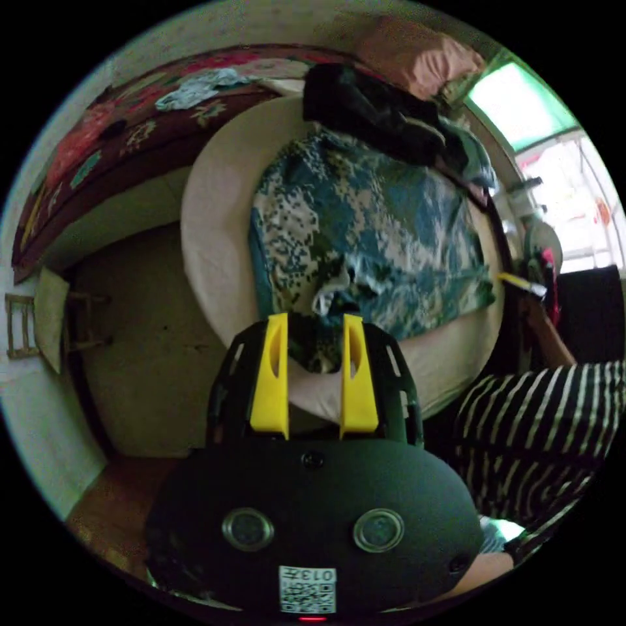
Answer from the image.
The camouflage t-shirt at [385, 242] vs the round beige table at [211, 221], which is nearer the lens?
round beige table
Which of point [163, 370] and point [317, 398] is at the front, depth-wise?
point [317, 398]
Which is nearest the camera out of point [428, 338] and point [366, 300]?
point [366, 300]
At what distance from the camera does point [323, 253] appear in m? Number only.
0.302
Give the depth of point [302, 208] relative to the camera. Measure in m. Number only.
0.292
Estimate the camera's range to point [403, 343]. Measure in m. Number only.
0.346
